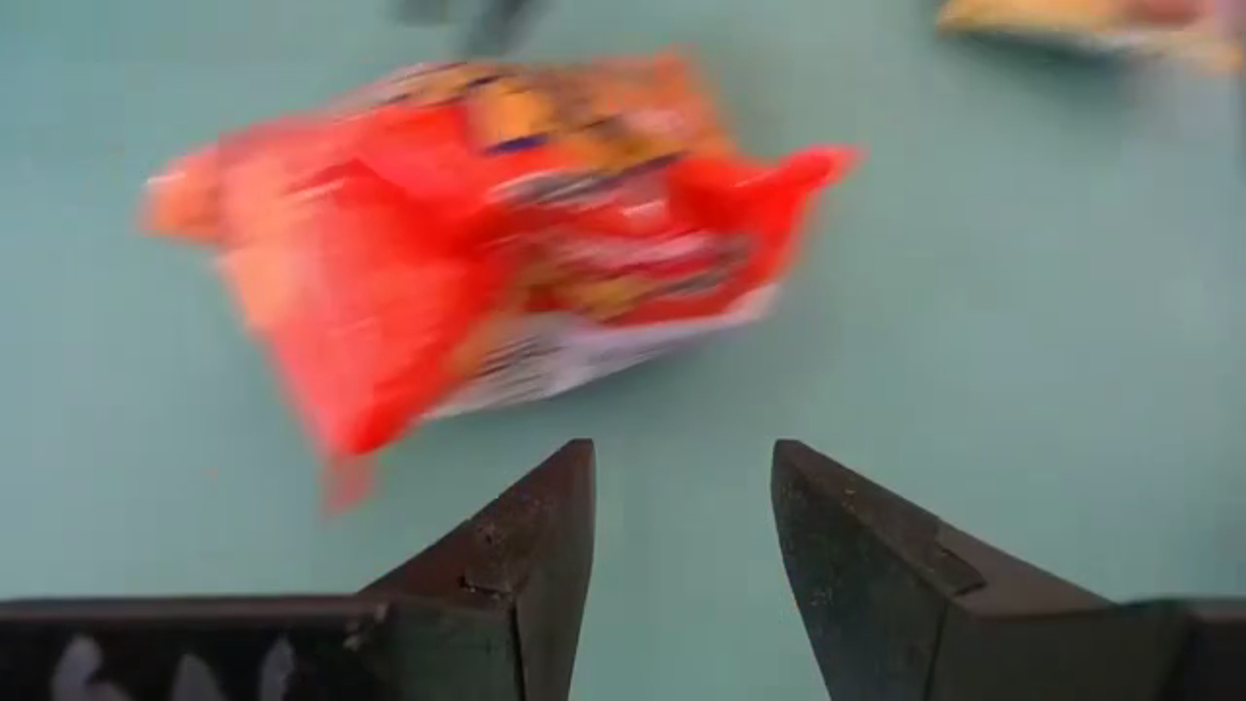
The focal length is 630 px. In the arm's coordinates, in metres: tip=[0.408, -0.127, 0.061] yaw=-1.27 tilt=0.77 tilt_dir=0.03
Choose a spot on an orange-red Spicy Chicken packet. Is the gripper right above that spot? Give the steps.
Orange-red Spicy Chicken packet: pixel (491, 230)
Where the gripper would land: (605, 517)
Gap right in the image: about -0.037 m
Gap up in the image: about 0.038 m
Image right, in the arm's axes = (cos(yaw), sin(yaw)) = (cos(-1.27), sin(-1.27)) = (0.296, -0.955)
Image up, in the arm's axes = (-sin(yaw), cos(yaw)) = (0.955, 0.296)
Move = gap right * image right + gap up * image up = -0.037 * (0.296, -0.955) + 0.038 * (0.955, 0.296) = (0.025, 0.047) m
New position = tip + move = (0.408, -0.127) + (0.025, 0.047) = (0.433, -0.080) m
Distance to move = sqrt(0.025^2 + 0.047^2) = 0.053 m
Lined up (within 0.02 m)? 0.053 >= 0.02, so no
